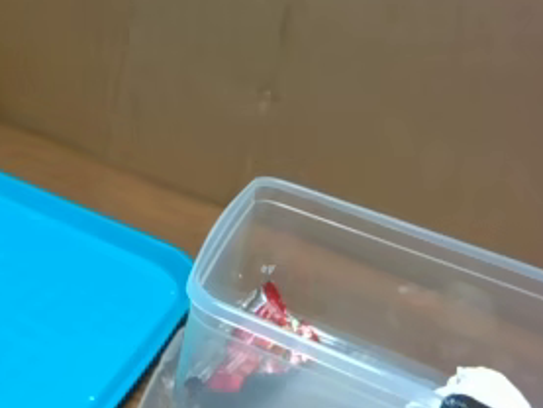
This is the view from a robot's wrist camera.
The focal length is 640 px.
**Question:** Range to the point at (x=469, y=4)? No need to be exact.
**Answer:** 55 centimeters

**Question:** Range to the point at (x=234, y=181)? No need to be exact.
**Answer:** 65 centimeters

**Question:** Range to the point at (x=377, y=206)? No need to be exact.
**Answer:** 63 centimeters

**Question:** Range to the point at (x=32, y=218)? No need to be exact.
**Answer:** 50 centimeters

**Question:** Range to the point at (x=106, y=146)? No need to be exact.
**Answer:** 67 centimeters

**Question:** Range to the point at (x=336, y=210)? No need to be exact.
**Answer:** 45 centimeters

